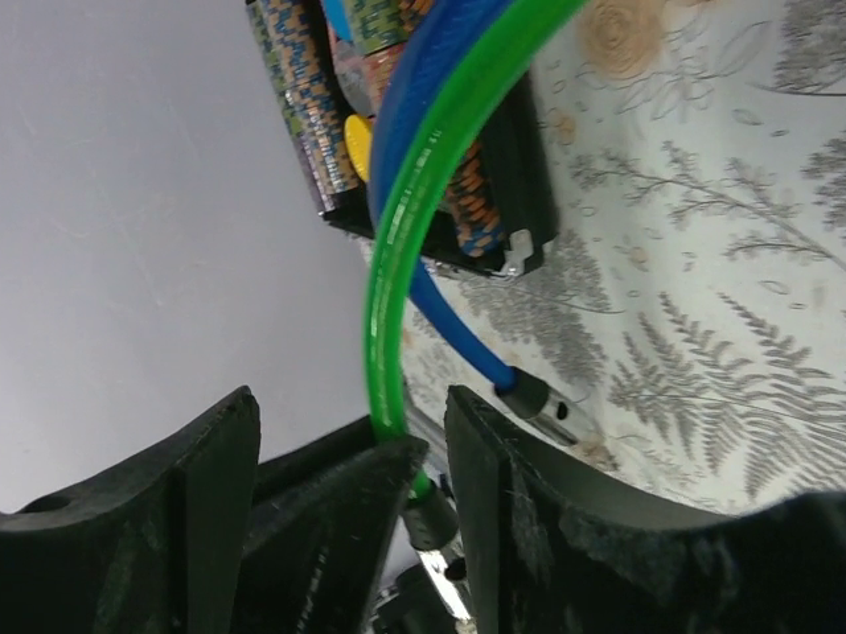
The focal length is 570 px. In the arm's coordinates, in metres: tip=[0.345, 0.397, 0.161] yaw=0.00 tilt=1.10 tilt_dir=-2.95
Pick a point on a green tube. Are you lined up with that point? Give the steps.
Green tube: pixel (492, 66)
Where the gripper would land if lowered vertically: (771, 190)
Error right in the picture ~ -0.031 m
Error up in the picture ~ 0.060 m
Picture right, in the arm's axes = (cos(yaw), sin(yaw)) = (cos(0.00), sin(0.00)) = (1.000, 0.000)
Picture up, in the arm's axes = (-sin(yaw), cos(yaw)) = (0.000, 1.000)
Move = error right * picture right + error up * picture up = -0.031 * (1.000, 0.000) + 0.060 * (0.000, 1.000) = (-0.031, 0.060) m
Target = tip + move = (0.345, 0.397) + (-0.031, 0.060) = (0.314, 0.457) m
Distance to move = sqrt((-0.031)**2 + 0.060**2) = 0.068 m
Lined up (within 0.02 m)? 0.068 >= 0.02, so no
